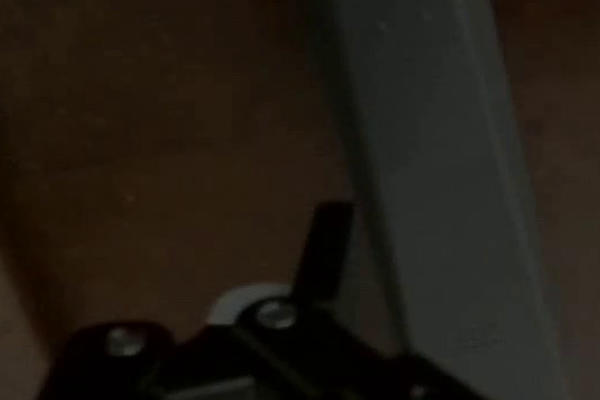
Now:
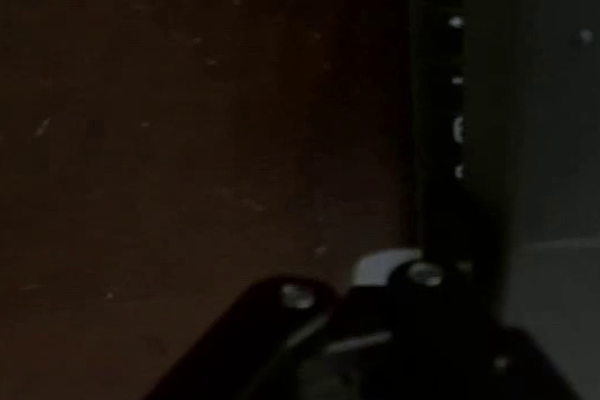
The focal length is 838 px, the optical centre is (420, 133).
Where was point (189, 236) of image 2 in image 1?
[567, 24]
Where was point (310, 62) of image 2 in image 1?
out of view
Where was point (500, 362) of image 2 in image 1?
on the gripper
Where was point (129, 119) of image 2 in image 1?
out of view
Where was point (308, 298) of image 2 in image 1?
on the gripper
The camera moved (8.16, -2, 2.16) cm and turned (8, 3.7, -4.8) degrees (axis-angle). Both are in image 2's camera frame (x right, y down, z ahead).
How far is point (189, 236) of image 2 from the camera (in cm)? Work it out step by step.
Same point in image 1: (567, 24)
Lens distortion: small
Without the rotation = (567, 24) rotated by (-8, -3.7, 4.8) degrees = (514, 152)
Disparity in x = 514 - 189 = 325 px
Pixels from centre = 514 - 420 = 94 px
Depth = (focal length * move right - pixels from centre * move ahead) / disparity = (838 * 8.16 - 94 * 2.16) / 325 = (6838.08 - 203.04) / 325 = 6635.04 / 325 = 20.4 cm
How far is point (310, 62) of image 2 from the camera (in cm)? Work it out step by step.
Same point in image 1: out of view, so can't triangulate
Estimated depth: about 19.6 cm
